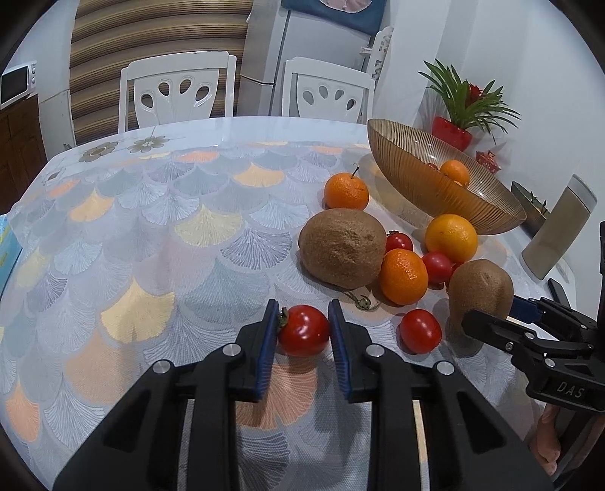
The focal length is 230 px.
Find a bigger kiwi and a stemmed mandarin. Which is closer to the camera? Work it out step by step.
Bigger kiwi: at (342, 246), depth ≈ 13.9 cm
Stemmed mandarin: at (346, 190), depth ≈ 20.8 cm
Compare the depths: 13.9 < 20.8
Answer: bigger kiwi
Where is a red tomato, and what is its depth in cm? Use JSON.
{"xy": [304, 331], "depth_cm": 10.2}
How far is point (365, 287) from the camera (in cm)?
16.9
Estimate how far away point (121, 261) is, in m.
0.14
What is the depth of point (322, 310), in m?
0.15
